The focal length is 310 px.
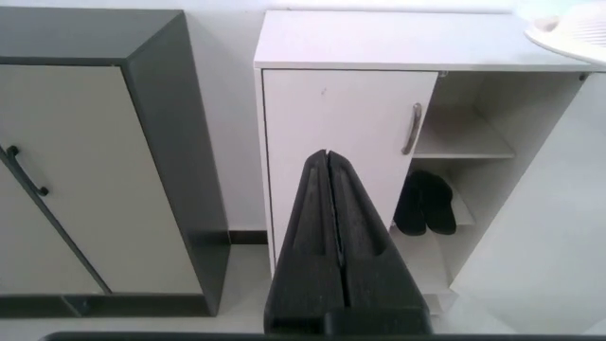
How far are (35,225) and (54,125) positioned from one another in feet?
0.980

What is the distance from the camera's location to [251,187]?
95.2 cm

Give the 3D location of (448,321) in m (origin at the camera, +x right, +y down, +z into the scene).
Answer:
(0.445, 0.445, 0.951)

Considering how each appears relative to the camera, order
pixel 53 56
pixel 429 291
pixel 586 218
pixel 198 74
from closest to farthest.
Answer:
pixel 53 56
pixel 586 218
pixel 198 74
pixel 429 291

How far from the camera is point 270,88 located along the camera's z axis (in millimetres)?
440

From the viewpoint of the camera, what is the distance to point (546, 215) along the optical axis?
23.62 inches

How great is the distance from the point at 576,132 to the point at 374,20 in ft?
1.265

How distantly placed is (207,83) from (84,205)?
359 millimetres

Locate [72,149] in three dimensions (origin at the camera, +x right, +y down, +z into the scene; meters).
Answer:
(-0.373, -0.041, 0.515)

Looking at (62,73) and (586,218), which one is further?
(586,218)

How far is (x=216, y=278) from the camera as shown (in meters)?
0.922

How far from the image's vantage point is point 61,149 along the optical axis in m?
0.516

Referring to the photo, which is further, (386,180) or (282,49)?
(386,180)

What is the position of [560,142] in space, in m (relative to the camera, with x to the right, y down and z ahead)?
(0.428, -0.052, 0.520)

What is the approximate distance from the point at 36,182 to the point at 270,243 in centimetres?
44.7

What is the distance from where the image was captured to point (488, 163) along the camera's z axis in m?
0.711

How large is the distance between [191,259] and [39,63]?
46.5 cm

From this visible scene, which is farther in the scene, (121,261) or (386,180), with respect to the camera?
(121,261)

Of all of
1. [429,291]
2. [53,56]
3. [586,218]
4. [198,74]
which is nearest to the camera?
[53,56]

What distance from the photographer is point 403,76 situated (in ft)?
1.435

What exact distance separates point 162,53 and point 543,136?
26.02 inches

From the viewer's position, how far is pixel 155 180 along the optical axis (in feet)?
1.819

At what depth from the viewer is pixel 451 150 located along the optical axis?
0.617 meters
